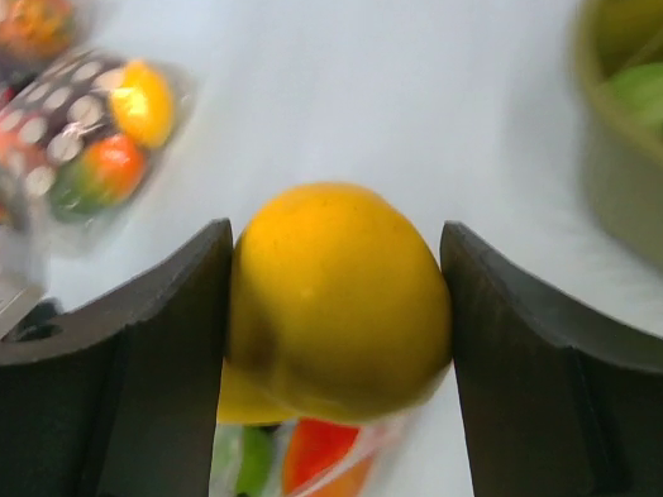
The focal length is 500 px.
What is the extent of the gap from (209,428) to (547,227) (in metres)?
0.32

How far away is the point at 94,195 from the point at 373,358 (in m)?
0.46

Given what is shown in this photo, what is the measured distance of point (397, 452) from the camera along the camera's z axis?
0.35 m

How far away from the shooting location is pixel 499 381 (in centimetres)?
9.2

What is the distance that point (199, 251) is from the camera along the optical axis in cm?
10.9

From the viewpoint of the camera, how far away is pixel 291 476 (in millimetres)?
328

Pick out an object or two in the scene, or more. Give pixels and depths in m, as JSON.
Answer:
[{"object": "yellow pear-like fruit", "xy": [339, 297], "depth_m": 0.113}]

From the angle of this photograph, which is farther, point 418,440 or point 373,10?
point 373,10

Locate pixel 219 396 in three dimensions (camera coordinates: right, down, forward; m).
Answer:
(-0.028, 0.036, 0.121)

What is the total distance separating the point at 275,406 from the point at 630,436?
0.09m

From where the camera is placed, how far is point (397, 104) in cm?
45.2

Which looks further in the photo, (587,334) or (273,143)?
(273,143)

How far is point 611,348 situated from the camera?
66 millimetres

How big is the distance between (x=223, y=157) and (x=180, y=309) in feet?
1.39

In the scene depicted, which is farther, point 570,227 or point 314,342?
point 570,227

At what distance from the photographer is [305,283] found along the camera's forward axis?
0.11 m

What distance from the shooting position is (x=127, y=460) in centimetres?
7.4

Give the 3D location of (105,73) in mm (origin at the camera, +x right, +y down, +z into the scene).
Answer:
(-232, -179, 493)
